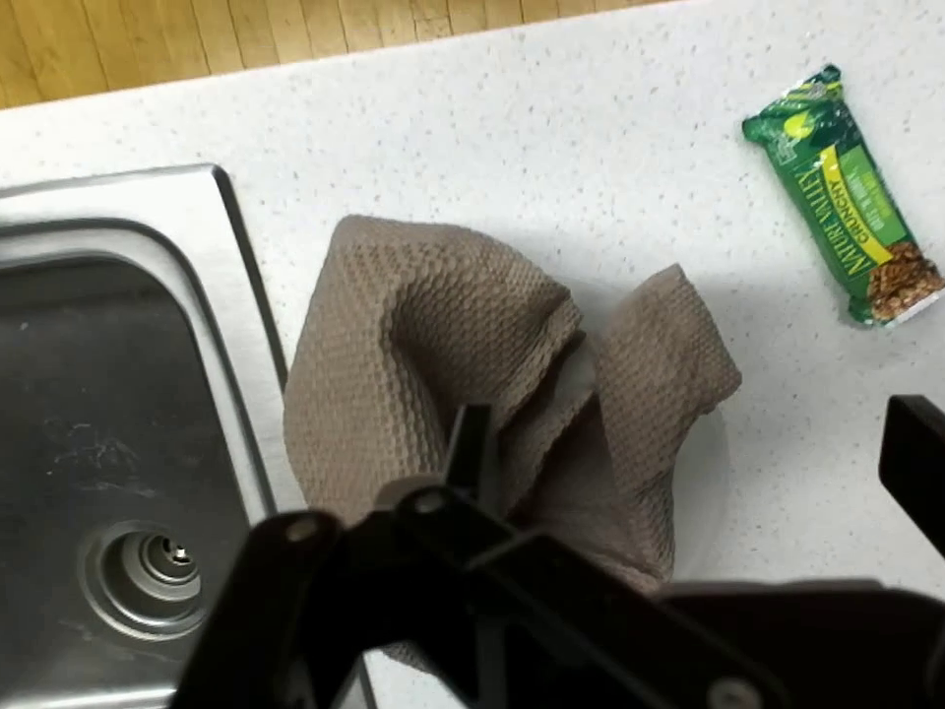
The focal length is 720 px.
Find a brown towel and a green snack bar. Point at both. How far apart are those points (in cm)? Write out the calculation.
Brown towel: at (441, 328), depth ~ 30.2 cm
Green snack bar: at (804, 129), depth ~ 36.1 cm
Offset in the image plane ~ 20.0 cm
Depth offset = 36.1 - 30.2 = 5.9 cm
Total distance = sqrt(offset in the image plane**2 + depth offset**2) = sqrt(20.0**2 + 5.9**2) = 20.9 cm
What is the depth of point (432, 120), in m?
0.382
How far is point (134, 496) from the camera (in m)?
0.552
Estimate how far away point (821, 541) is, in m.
0.439
